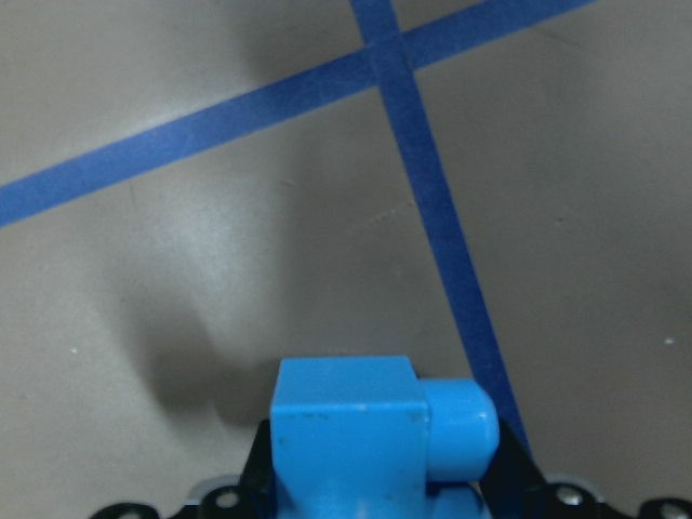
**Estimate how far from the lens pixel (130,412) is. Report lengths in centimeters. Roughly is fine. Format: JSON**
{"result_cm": 15}

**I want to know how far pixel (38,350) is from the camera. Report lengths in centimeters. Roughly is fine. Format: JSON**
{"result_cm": 14}

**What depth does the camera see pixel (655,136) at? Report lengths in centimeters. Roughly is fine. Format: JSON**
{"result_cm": 14}

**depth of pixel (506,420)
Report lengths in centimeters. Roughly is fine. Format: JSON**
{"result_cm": 16}

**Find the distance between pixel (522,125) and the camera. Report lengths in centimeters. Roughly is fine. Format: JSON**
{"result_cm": 14}

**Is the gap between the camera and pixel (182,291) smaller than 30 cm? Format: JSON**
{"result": true}

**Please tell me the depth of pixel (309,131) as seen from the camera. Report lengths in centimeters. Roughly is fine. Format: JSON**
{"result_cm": 14}

